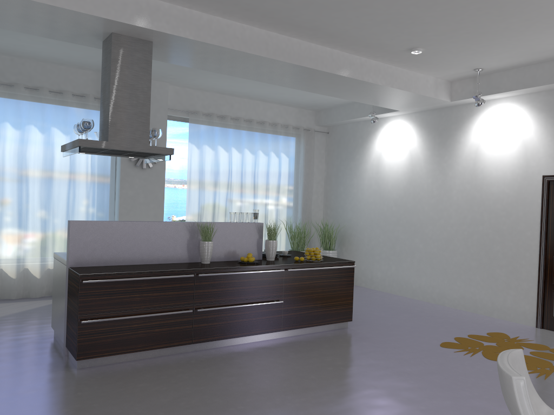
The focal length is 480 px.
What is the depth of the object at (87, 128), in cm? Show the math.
Edge pixels: (87, 118), (87, 138)
Real size ≈ 20.3 cm
Size in the image = 138 - 118 = 20 px
Distance = focal length · real size / size in the image = 480 · 20.3 / 20 = 487.2 cm
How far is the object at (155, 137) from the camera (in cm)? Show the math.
Edge pixels: (151, 128), (151, 145)
Real size ≈ 18.6 cm
Size in the image = 145 - 128 = 17 px
Distance = focal length · real size / size in the image = 480 · 18.6 / 17 = 525.2 cm
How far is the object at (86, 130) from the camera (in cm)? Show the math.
Edge pixels: (86, 120), (86, 139)
Real size ≈ 19.8 cm
Size in the image = 139 - 120 = 19 px
Distance = focal length · real size / size in the image = 480 · 19.8 / 19 = 500.2 cm
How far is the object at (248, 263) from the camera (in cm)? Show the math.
Edge pixels: (237, 261), (261, 261)
Real size ≈ 27.4 cm
Size in the image = 261 - 237 = 24 px
Distance = focal length · real size / size in the image = 480 · 27.4 / 24 = 548.0 cm
